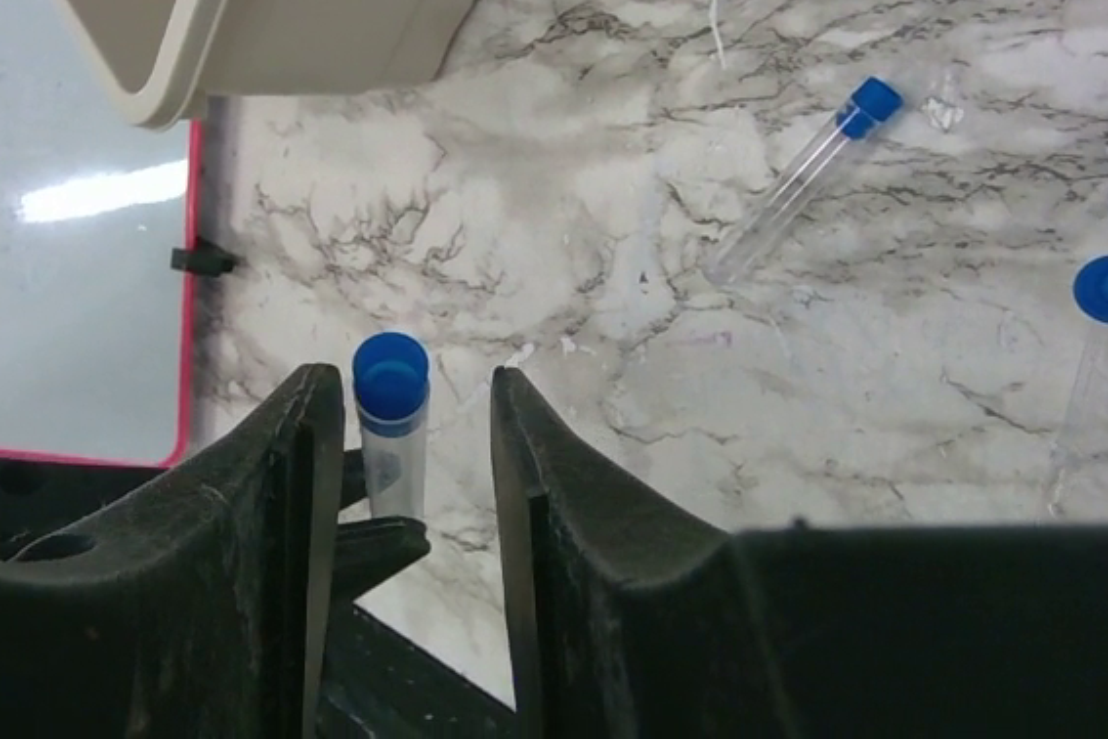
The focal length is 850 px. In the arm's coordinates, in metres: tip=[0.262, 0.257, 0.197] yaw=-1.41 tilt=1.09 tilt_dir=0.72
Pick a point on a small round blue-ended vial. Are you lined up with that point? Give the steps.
Small round blue-ended vial: at (389, 358)
Going straight down, the gripper lands at: (415, 382)
Gap right in the picture ≈ 0.004 m
Gap up in the picture ≈ 0.004 m
Picture right, in the arm's axes = (cos(yaw), sin(yaw)) = (cos(-1.41), sin(-1.41)) = (0.160, -0.987)
Picture up, in the arm's axes = (-sin(yaw), cos(yaw)) = (0.987, 0.160)
Move = gap right * picture right + gap up * picture up = 0.004 * (0.160, -0.987) + 0.004 * (0.987, 0.160) = (0.005, -0.003) m
Goal = tip + move = (0.262, 0.257) + (0.005, -0.003) = (0.267, 0.254) m
Length of the move = sqrt(0.005^2 + (-0.003)^2) = 0.006 m
Lined up (within 0.02 m)? 0.006 < 0.02, so yes
